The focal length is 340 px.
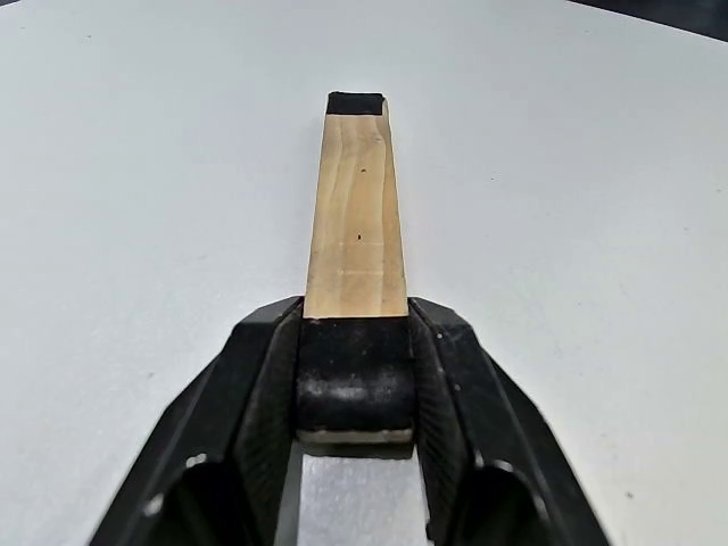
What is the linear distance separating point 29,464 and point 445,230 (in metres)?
0.14

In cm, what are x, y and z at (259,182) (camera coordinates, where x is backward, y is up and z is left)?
(-14.2, 4.5, 4.3)

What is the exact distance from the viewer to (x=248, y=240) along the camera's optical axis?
0.411 ft

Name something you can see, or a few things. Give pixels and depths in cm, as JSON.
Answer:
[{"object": "short wooden bar", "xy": [355, 217], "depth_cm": 11.2}]

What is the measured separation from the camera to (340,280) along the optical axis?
9.8cm

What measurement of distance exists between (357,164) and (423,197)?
0.107 feet

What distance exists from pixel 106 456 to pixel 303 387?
0.177 feet

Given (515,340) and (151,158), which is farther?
(151,158)

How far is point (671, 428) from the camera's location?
94mm

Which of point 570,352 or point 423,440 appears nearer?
point 423,440

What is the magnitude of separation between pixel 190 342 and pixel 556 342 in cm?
11.2

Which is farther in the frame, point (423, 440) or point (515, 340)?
point (515, 340)

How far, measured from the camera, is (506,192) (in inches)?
5.72

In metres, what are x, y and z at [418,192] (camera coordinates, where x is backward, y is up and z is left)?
(-0.143, 0.041, -0.022)

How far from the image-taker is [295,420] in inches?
3.03

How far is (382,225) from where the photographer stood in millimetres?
111

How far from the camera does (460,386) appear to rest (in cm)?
6.1

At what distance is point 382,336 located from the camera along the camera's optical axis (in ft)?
0.28
